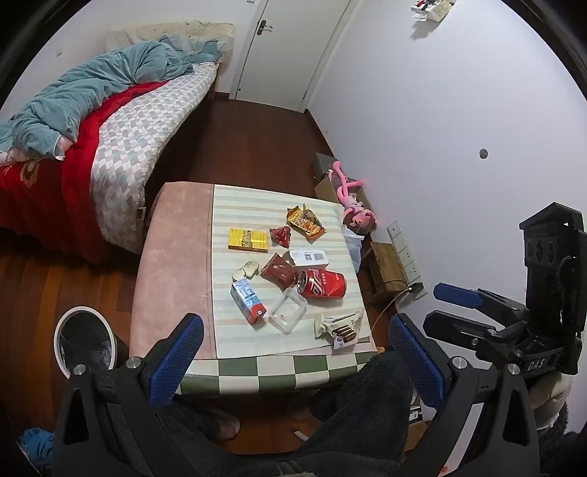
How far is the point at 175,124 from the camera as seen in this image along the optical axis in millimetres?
742

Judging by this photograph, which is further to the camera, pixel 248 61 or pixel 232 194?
pixel 248 61

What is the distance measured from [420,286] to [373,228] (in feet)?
1.52

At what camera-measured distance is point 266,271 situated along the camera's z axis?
52.0 centimetres

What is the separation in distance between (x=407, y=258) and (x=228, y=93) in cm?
246.0

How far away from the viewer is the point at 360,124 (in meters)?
1.46

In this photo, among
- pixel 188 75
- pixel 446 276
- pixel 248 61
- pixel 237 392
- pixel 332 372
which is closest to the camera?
pixel 237 392

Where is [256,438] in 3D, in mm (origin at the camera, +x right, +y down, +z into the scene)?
(-147, 714, 609)

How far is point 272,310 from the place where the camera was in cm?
48.6

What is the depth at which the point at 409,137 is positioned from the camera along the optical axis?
1038mm

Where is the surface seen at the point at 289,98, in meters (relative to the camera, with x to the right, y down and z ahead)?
(-0.068, -1.765, 2.234)

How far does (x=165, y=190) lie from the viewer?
568 millimetres

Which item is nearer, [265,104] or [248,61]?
[248,61]

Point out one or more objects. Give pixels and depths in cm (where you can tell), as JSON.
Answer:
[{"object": "black liner", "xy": [86, 341]}, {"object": "orange snack bag", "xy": [305, 221], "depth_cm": 65.7}, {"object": "small milk carton", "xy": [247, 300], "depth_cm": 43.1}, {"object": "clear plastic tray", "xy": [288, 310]}, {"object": "white box", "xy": [309, 257], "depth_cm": 56.6}, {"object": "yellow box", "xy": [247, 240], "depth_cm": 55.7}]

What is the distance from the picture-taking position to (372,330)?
3.439 ft

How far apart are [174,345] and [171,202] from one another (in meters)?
0.58

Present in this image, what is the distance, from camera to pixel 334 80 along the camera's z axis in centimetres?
176.5
